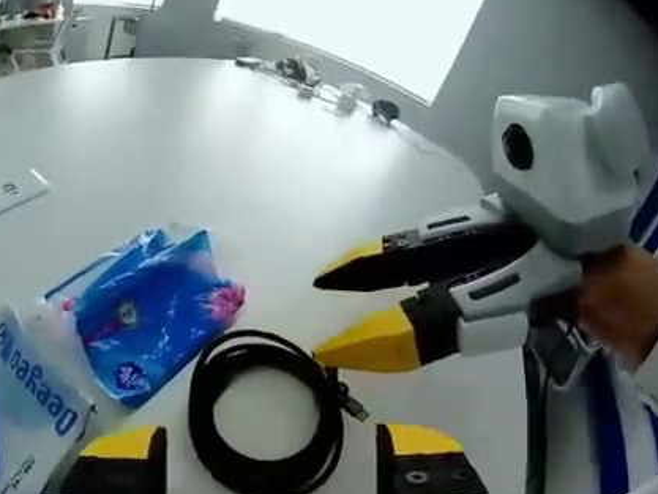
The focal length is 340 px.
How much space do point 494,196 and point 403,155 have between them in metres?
0.801

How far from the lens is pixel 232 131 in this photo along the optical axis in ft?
1.761

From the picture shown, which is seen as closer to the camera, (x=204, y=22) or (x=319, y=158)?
(x=319, y=158)

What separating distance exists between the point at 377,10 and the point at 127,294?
2.316m

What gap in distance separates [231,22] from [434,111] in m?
1.596

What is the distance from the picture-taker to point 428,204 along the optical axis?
67.7 cm

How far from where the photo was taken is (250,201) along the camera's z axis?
0.378m

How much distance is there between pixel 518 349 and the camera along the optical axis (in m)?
0.405

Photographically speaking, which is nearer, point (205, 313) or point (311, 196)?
point (205, 313)

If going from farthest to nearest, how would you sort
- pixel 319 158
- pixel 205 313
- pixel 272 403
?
1. pixel 319 158
2. pixel 205 313
3. pixel 272 403

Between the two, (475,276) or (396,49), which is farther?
(396,49)

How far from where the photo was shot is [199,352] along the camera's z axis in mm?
203

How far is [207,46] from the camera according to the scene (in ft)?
7.051

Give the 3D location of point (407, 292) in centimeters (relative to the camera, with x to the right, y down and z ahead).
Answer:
(9.2, 5.1, 37.6)

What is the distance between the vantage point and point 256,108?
0.714m

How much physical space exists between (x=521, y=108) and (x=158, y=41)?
2.988 meters

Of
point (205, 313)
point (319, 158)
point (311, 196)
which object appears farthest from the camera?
point (319, 158)

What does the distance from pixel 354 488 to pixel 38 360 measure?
8.05 inches

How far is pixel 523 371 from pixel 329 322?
29.5 cm

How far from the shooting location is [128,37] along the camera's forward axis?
2075 millimetres

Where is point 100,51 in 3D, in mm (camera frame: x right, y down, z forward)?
(-2144, -2083, 2326)

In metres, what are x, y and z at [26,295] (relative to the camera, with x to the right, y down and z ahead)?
(-0.211, 0.029, 0.160)

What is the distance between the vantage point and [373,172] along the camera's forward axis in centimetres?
66.6
